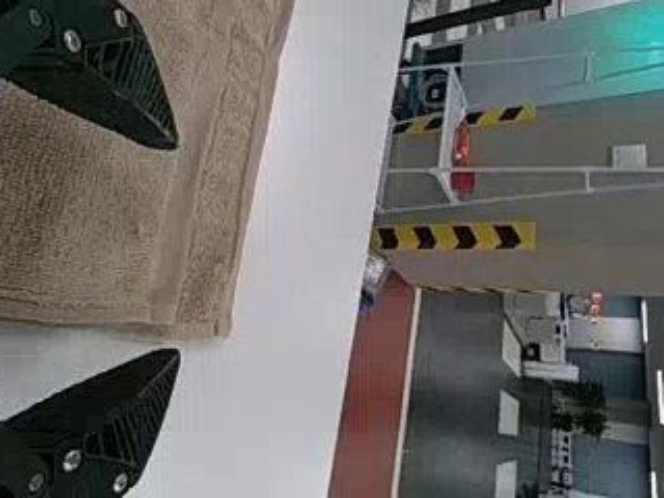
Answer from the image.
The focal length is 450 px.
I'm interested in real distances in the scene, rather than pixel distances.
Q1. How far is pixel <391, 428> to pixel <513, 36>? Reply in plain English.
A1. 7.5 ft or so.

Q2. Give me the depth of pixel <631, 397>. Reply in plain English.
A2. Roughly 36.9 ft from the viewpoint.

Q3. What is the distance between the camera and pixel <144, 349>? Reply in plain English.
A3. The camera is 0.7 ft from pixel <144, 349>.

Q4. Could you check which is nearer to the camera, pixel <362, 426> or pixel <391, 428>? Reply in plain English.
A4. The closer one is pixel <362, 426>.

Q5. Compute the norm of the vector from pixel <235, 129> to pixel <144, 349>. Reply in plain English.
A5. 0.4 ft or so.

Q6. What is the depth value of pixel <322, 69>? Reply in plain English.
A6. It's 1.2 ft away.

Q7. Along the viewing direction, how far away is pixel <235, 129>? Reply in plain English.
A7. Roughly 0.8 ft from the viewpoint.

Q8. Pixel <513, 36> is how far from the camera? Reply in plain English.
A8. Roughly 7.7 ft from the viewpoint.

